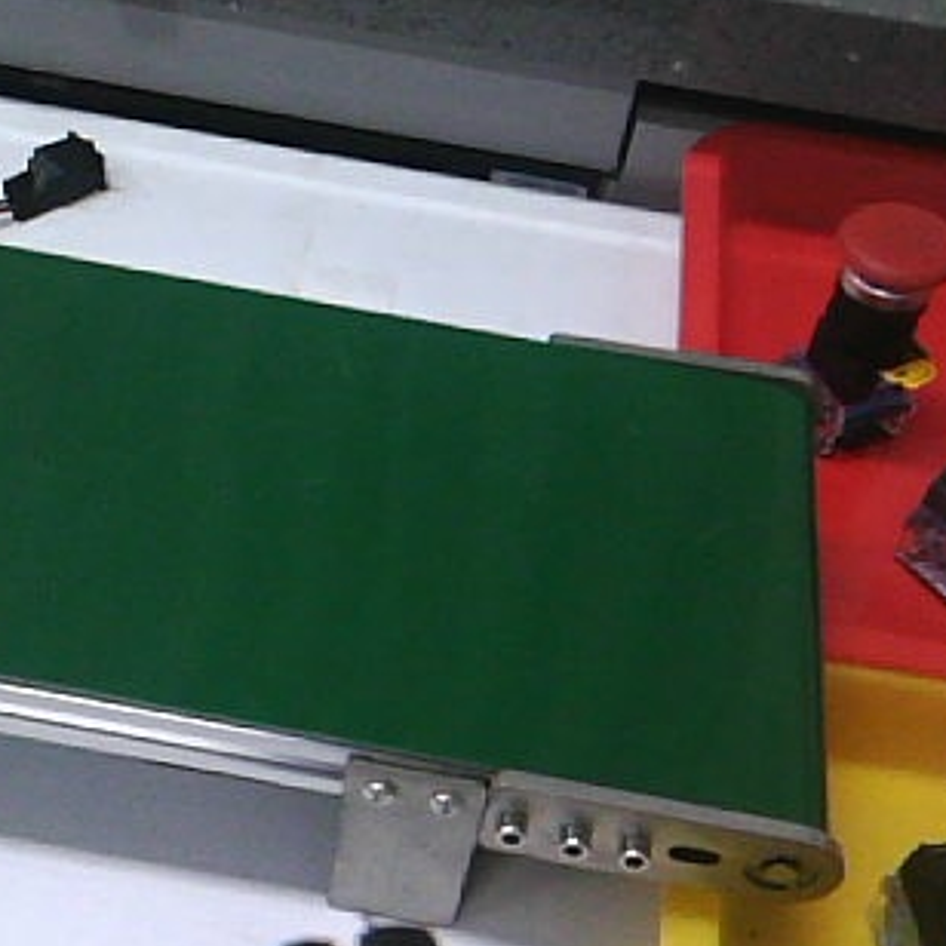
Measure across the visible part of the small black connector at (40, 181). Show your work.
Real size ≈ 3.8 cm
Edges: (7, 196), (100, 155)
Apparent size = sqrt((100 - 7)^2 + (196 - 155)^2) = 102 px
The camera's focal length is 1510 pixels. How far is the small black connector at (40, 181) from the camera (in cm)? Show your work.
Depth = focal length * real size / apparent size = 1510 * 3.8 / 102 = 56.3 cm
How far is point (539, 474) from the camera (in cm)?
40.0
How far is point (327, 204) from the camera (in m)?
0.579
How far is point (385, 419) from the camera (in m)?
0.408
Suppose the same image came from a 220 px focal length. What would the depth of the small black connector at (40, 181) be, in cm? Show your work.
Depth = focal length * real size / apparent size = 220 * 3.8 / 102 = 8.2 cm
